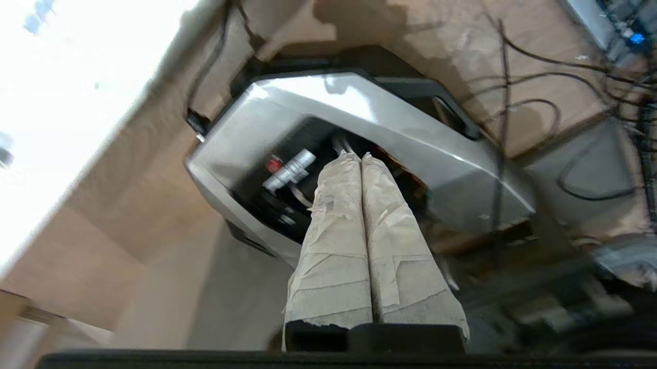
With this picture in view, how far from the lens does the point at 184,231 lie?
115.1 centimetres

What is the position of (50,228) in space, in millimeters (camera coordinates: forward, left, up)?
(1148, 984, -151)

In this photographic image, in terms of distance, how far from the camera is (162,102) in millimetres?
791

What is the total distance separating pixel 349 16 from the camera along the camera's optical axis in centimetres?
65.7

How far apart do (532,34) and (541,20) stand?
2.7cm

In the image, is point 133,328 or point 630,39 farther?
point 133,328

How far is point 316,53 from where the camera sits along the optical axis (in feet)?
2.335

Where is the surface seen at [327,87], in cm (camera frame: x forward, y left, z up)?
(50.2, 0.7, 14.8)

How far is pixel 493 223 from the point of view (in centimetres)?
72.9

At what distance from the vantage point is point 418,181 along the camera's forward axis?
636 mm

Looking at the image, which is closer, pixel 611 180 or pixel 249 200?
pixel 249 200

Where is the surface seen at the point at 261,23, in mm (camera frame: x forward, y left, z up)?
(664, 141, 327)

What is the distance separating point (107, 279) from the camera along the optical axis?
1.414 m

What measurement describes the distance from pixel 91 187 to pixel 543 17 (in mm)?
1248

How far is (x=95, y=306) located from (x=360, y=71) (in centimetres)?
180.9

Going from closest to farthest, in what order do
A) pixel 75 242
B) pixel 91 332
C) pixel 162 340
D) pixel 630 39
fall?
pixel 630 39 → pixel 162 340 → pixel 75 242 → pixel 91 332

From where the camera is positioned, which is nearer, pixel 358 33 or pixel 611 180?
pixel 358 33

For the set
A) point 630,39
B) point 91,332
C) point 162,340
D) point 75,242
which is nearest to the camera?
point 630,39

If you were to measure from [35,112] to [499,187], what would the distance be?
71.5cm

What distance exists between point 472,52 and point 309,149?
1.399 ft

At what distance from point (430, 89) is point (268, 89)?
271mm

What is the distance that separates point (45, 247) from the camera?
4.066 feet

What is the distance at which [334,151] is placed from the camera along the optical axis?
583 millimetres
